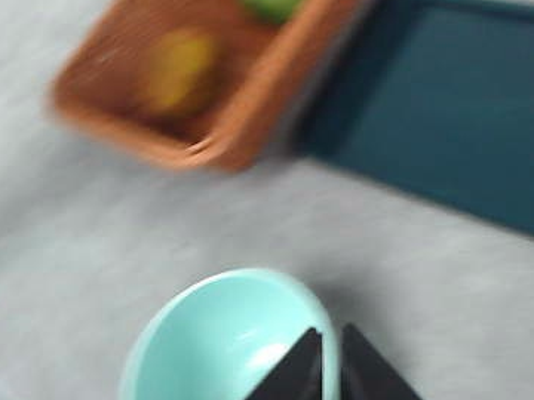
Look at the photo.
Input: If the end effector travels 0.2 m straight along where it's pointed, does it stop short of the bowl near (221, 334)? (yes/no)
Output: Yes
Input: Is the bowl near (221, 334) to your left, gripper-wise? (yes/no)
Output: Yes
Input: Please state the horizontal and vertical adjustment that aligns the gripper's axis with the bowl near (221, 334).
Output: Left by 0.064 m, then down by 0.155 m
